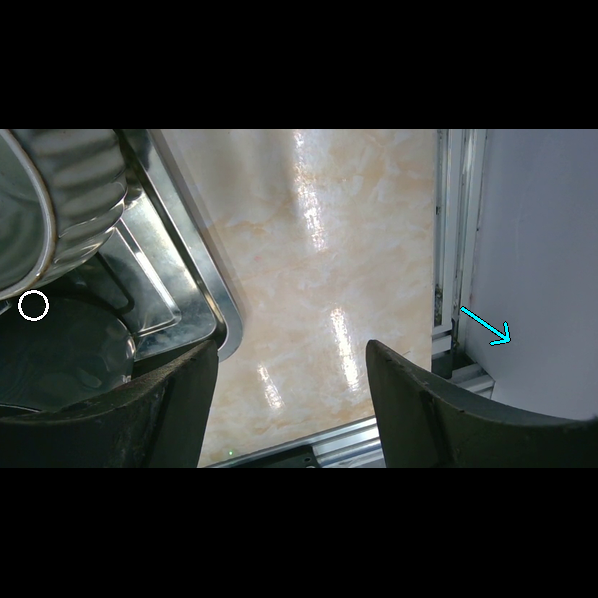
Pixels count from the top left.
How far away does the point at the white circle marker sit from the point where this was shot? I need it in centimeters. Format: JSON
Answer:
{"result_cm": 19.1}
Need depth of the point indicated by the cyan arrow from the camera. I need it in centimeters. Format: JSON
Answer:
{"result_cm": 31.2}
